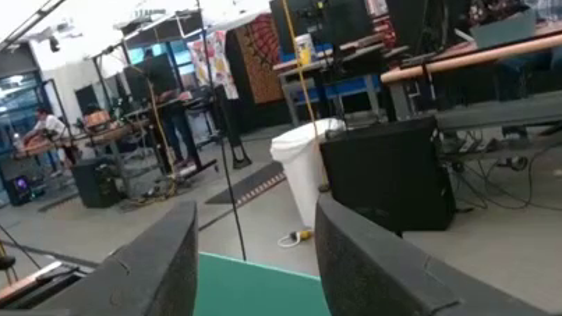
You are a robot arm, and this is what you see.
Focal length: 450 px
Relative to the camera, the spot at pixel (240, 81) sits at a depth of 5.39 m.
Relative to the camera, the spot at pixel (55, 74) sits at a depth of 4.86 m.
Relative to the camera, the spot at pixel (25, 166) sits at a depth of 4.99 m.
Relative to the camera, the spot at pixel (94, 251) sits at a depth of 3.42 m.
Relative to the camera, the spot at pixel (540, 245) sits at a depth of 2.02 m.
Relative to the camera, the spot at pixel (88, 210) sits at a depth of 4.79 m.
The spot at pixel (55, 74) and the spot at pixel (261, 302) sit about 5.31 m from each other.
